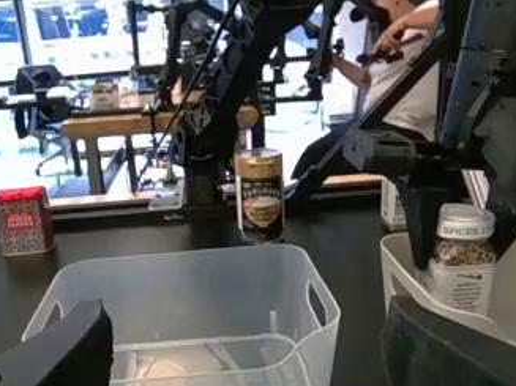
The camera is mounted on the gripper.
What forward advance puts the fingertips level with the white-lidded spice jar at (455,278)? ~0.231 meters
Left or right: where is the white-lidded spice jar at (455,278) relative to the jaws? right
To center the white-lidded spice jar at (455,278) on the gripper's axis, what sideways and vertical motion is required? 0.169 meters to the right / 0.091 meters down
